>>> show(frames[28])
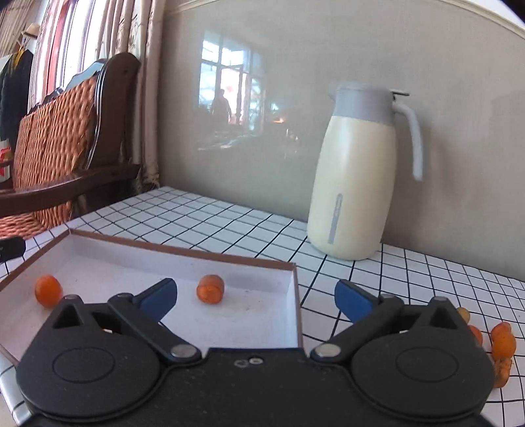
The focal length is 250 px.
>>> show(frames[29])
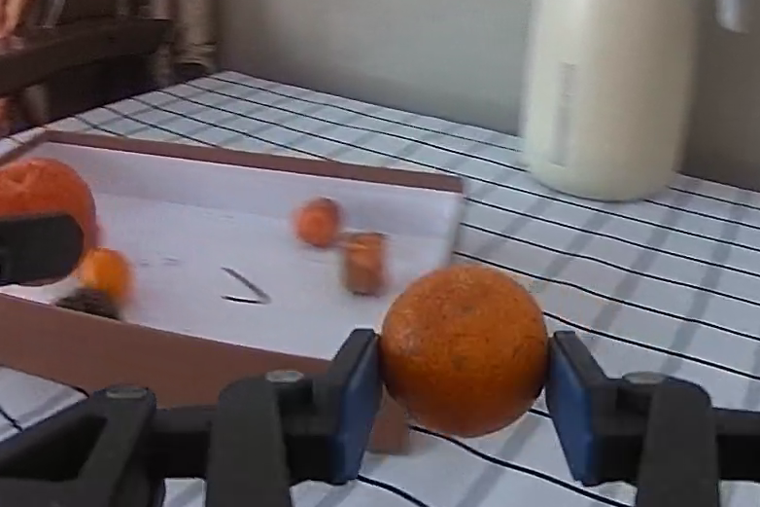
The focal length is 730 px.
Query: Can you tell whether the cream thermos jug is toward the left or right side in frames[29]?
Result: right
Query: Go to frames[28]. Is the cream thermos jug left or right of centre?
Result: right
